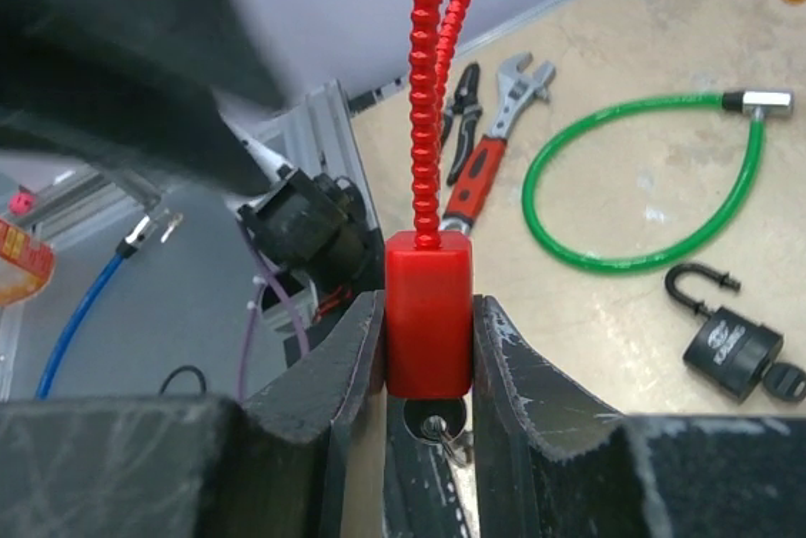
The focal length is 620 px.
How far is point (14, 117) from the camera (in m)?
0.174
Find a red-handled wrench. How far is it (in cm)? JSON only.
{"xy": [519, 87], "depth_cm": 69.1}
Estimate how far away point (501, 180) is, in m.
0.642
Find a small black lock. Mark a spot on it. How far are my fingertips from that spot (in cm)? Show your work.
Where the fingertips would meet: at (432, 314), depth ≈ 14.8 cm
Small black lock: at (733, 348), depth ≈ 44.1 cm
Ahead = object depth − fingertip depth = 44.1 − 14.8 = 29.3 cm
Right of the fingertips ≈ 21.2 cm
Down from the fingertips ≈ 7.8 cm
Total distance = √(ahead² + right² + down²) = √(29.3² + 21.2² + 7.8²) = 37.0 cm
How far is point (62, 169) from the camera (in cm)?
103.3
